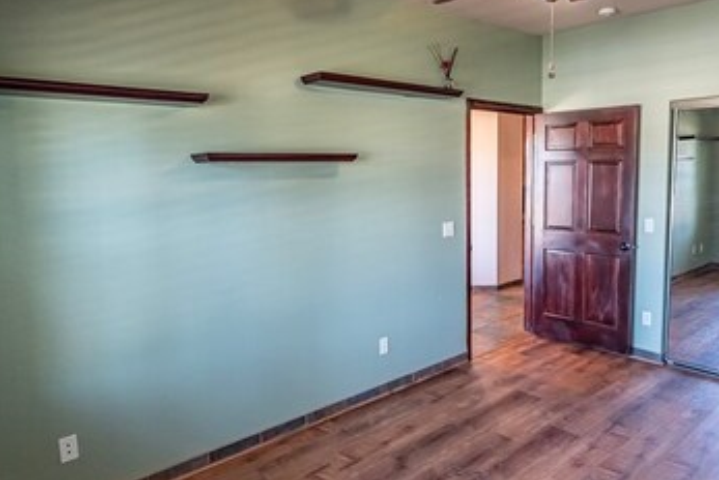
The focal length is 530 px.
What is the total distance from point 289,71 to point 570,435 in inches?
106

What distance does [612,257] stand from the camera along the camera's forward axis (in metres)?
4.18

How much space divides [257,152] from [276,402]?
4.81 ft

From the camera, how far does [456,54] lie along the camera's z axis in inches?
154

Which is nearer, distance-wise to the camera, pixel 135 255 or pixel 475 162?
pixel 135 255

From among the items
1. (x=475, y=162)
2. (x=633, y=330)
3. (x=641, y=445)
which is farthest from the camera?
(x=475, y=162)

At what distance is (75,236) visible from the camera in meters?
2.56

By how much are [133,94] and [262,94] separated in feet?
2.31

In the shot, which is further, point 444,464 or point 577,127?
point 577,127

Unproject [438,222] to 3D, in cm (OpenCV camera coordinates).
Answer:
(62, -14, 397)

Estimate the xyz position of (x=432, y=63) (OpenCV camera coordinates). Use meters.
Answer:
(0.55, -1.29, 3.80)

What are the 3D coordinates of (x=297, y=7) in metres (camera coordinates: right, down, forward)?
(-0.33, -1.34, 3.11)

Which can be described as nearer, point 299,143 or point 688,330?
point 299,143

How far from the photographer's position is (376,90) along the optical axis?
348cm

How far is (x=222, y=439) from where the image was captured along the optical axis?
10.1 feet

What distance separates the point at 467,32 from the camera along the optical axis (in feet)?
13.0

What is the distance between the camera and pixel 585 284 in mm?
4388

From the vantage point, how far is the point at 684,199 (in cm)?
387

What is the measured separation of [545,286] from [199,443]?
10.2 feet

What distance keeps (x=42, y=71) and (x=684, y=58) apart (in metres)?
3.95

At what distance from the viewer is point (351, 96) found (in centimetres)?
340

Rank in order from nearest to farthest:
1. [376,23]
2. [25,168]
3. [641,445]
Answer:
[25,168]
[641,445]
[376,23]

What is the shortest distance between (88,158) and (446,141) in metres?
2.35
